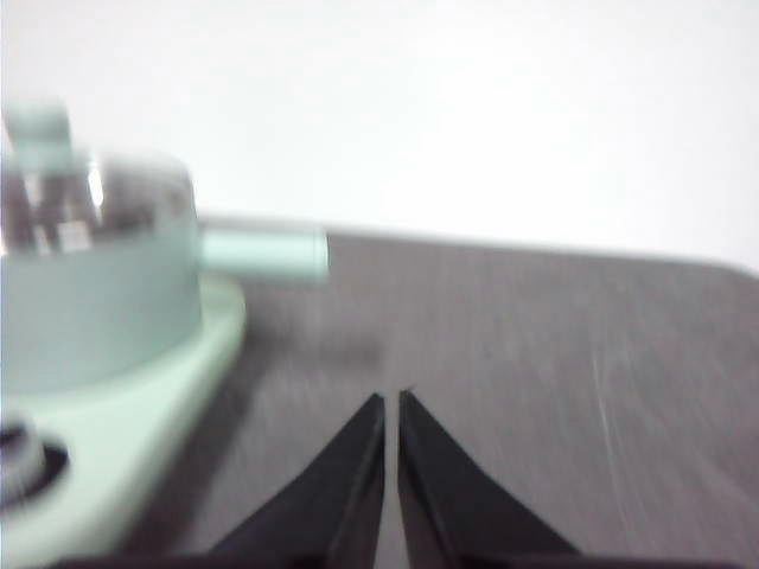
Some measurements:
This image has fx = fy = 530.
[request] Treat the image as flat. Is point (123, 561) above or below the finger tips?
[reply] In the image, point (123, 561) is below the finger tips.
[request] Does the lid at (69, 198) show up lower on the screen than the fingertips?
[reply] No.
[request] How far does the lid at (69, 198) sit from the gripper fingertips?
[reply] Looks like 0.280 m.
